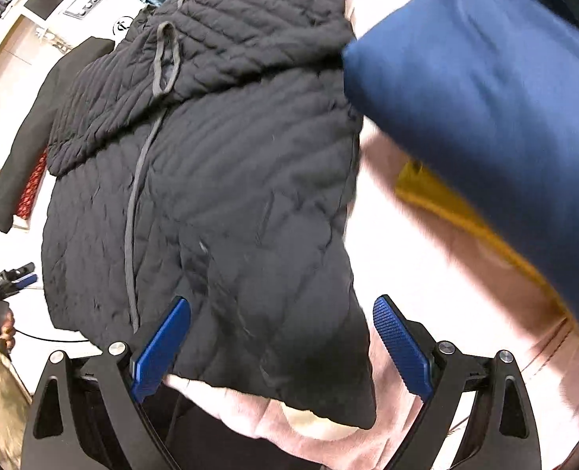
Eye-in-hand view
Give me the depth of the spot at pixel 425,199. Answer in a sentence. The distance from the camera to the spot at pixel 425,199 is 0.138 metres.
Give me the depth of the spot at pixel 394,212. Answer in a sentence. The distance from the camera to the spot at pixel 394,212 is 0.163 metres.
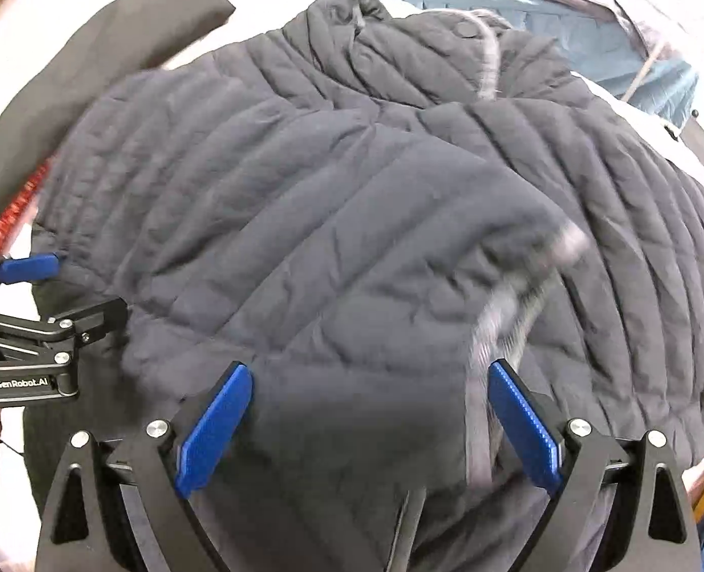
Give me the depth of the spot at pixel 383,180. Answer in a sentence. The distance from the camera to the spot at pixel 383,180 is 0.120 metres.
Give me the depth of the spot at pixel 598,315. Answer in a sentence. The distance from the camera to the spot at pixel 598,315 is 0.101 metres.
